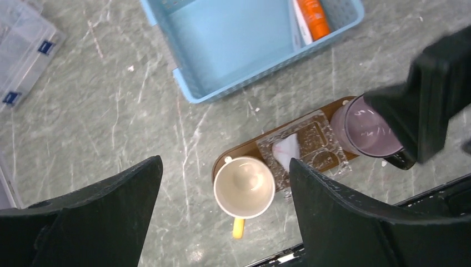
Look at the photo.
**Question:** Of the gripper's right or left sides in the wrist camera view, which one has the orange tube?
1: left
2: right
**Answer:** 2

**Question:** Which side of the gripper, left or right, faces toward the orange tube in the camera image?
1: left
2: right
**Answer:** 2

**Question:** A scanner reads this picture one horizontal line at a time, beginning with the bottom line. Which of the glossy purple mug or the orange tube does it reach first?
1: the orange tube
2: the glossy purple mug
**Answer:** 2

